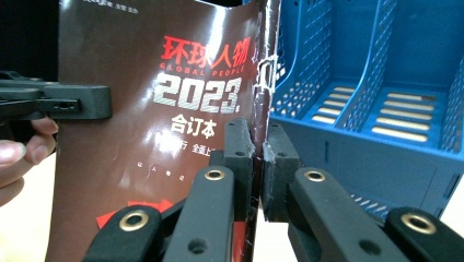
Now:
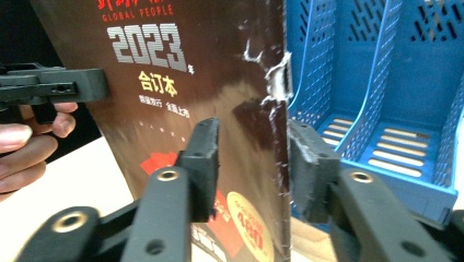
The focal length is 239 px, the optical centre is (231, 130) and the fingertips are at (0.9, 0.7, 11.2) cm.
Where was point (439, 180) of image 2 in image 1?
[447, 144]
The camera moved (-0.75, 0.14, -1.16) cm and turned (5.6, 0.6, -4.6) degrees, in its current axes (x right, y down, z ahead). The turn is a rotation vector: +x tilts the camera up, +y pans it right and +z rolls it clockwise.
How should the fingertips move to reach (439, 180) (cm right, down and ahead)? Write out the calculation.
Same point in image 1: (447, 144)
Lens distortion: small
Without the rotation = (447, 144) rotated by (-5.6, -0.6, 4.6) degrees = (443, 185)
Shift in y = 185 − 180 = 5 px, too small to triangulate
Depth ≈ 22.6 cm
Right of the camera ≈ 19.9 cm
Down from the camera ≈ 4.8 cm
Offset = (right, down, depth) − fingertips = (19.9, 4.8, 22.6) − (0.9, 0.7, 11.2) = (19.0, 4.1, 11.4) cm
Would closing now pinch that exact spot? no
